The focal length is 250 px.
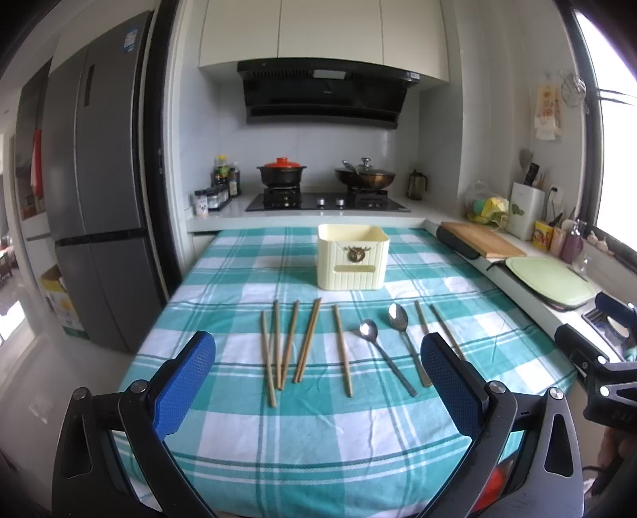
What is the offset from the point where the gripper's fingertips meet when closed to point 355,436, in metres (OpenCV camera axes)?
(0.050, 0.184, 0.124)

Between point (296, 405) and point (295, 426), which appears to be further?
point (296, 405)

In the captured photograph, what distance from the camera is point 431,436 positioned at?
0.238m

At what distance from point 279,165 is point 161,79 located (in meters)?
0.688

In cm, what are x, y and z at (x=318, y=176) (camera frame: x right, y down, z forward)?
(1.4, -53.2, 144.0)

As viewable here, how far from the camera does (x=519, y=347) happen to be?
1.182 feet

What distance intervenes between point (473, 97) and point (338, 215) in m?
0.954

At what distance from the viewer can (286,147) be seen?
134.8 cm

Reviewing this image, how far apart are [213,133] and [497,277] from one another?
1.485m

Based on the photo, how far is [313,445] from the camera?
243 millimetres

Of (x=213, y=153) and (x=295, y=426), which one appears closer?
(x=295, y=426)

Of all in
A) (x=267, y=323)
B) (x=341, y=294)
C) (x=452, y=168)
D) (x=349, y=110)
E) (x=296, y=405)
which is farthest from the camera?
(x=349, y=110)

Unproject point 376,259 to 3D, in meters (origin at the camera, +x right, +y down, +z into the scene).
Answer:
(0.136, -0.009, 0.546)

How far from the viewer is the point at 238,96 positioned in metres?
1.174

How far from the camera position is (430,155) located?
1239 mm

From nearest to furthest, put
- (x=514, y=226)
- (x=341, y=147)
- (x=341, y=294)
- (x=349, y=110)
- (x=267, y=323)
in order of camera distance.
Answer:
(x=267, y=323), (x=341, y=294), (x=514, y=226), (x=349, y=110), (x=341, y=147)

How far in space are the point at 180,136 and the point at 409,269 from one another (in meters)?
0.968

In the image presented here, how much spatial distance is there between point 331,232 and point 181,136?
2.422 feet

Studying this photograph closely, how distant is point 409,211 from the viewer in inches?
42.27

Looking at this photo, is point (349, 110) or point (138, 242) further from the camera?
point (349, 110)

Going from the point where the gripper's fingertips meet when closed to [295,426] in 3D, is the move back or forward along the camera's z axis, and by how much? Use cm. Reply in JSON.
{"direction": "forward", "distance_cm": 13.9}

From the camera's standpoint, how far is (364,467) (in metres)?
0.211

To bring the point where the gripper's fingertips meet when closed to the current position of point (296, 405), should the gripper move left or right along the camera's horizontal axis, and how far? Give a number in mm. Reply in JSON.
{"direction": "left", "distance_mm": 27}

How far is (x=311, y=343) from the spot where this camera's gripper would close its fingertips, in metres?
0.308

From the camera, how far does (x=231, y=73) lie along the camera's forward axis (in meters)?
0.960

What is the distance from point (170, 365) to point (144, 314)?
1.273m

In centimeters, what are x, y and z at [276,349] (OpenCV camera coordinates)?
(-6.9, 14.7, 40.2)
